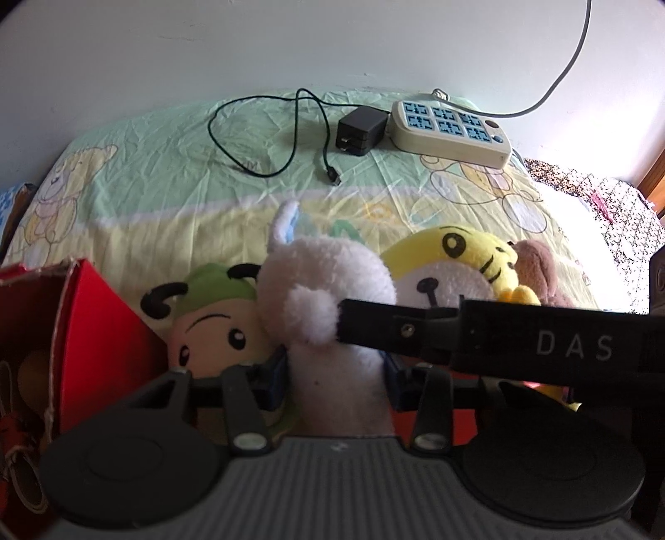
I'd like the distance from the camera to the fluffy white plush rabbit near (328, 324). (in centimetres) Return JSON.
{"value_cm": 12}
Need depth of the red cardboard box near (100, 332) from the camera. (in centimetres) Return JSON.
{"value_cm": 11}
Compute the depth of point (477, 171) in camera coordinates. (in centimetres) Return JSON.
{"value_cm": 36}
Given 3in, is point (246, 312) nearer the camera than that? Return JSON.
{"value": false}
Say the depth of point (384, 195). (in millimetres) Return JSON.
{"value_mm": 319}
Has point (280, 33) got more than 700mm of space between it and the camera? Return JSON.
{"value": false}
